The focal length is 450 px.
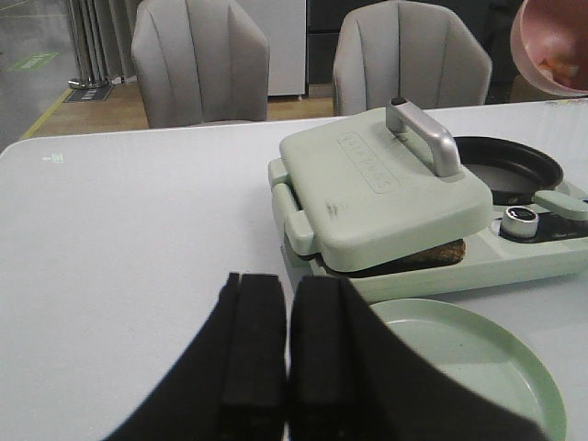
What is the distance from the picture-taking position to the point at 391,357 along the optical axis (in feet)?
0.244

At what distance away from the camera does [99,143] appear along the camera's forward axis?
2.723ft

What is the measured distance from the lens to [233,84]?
1.717 meters

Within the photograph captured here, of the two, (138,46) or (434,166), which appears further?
(138,46)

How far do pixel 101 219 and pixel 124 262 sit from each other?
11.2 centimetres

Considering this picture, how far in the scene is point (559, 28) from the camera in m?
0.467

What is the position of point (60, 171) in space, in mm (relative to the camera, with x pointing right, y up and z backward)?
(-380, 47, -735)

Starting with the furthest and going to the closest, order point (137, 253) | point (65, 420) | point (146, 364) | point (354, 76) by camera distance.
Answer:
point (354, 76) → point (137, 253) → point (146, 364) → point (65, 420)

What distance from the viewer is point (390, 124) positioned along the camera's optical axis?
0.530m

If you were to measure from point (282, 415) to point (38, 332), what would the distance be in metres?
0.447

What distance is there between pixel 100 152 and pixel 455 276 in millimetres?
636

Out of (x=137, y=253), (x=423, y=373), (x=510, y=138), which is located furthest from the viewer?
(x=510, y=138)

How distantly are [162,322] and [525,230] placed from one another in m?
0.373

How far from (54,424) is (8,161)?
56.3cm

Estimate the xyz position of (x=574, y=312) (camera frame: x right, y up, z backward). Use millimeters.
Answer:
(278, -112, -452)

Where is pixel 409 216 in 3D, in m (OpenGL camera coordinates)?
(0.102, -0.014, -0.401)

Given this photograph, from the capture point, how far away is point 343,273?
0.414 m

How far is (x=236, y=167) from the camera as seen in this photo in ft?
2.450

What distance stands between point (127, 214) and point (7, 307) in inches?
7.52

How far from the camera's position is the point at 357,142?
52.9 cm

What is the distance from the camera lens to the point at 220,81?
1713 millimetres

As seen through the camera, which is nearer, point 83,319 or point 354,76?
point 83,319
